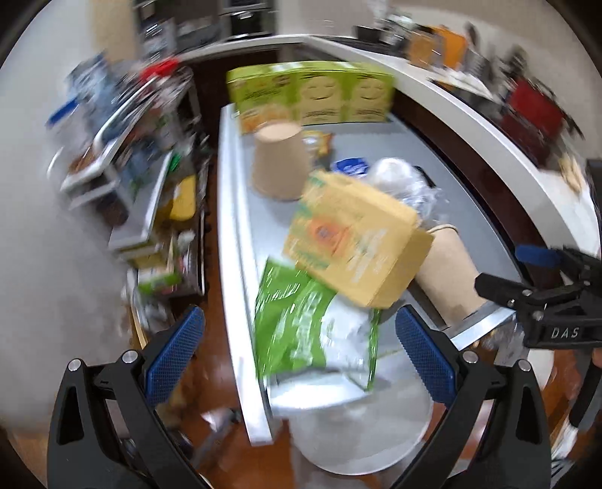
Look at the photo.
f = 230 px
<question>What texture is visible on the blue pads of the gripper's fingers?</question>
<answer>The blue pads have a fine, grid-like texture of small raised bumps.</answer>
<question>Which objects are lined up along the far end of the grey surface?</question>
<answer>Green boxes with smiling faces</answer>
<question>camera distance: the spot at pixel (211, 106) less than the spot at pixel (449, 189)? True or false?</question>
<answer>False.</answer>
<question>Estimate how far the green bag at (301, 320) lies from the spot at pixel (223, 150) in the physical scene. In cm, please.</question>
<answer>28.6 cm.</answer>
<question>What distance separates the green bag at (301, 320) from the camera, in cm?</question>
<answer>18.3 cm.</answer>
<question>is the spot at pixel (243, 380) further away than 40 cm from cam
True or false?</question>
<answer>False.</answer>
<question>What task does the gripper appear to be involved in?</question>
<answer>Sorting or clearing packaging and cups</answer>
